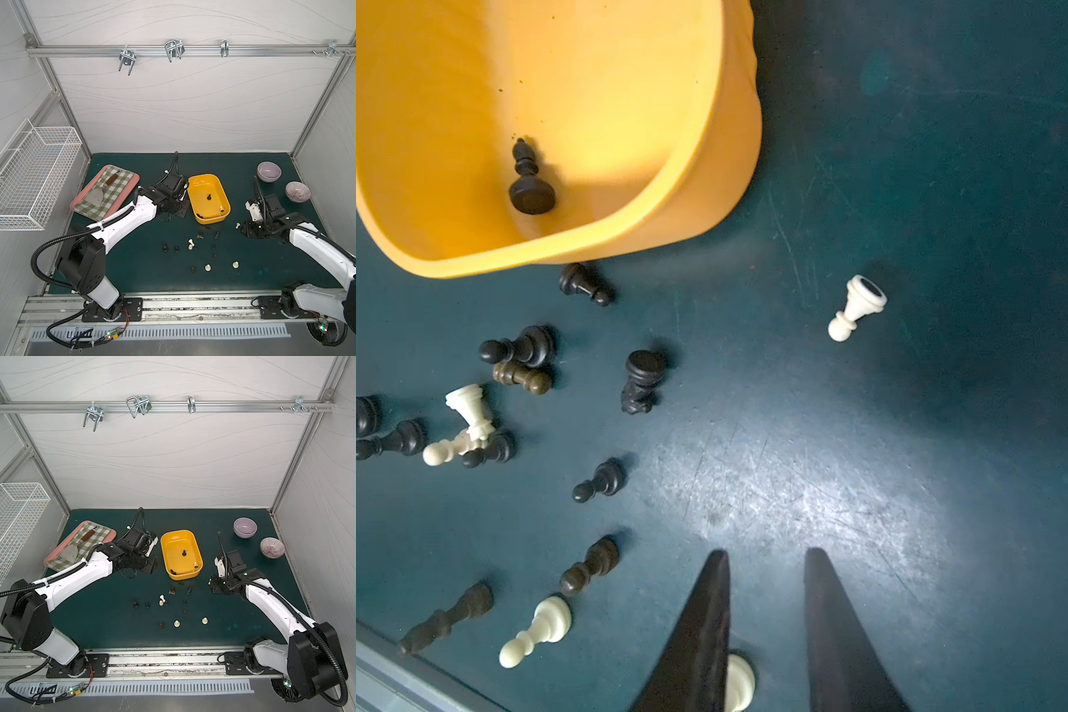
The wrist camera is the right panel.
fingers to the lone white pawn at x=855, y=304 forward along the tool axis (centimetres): 8.3
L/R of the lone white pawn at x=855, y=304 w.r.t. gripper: right
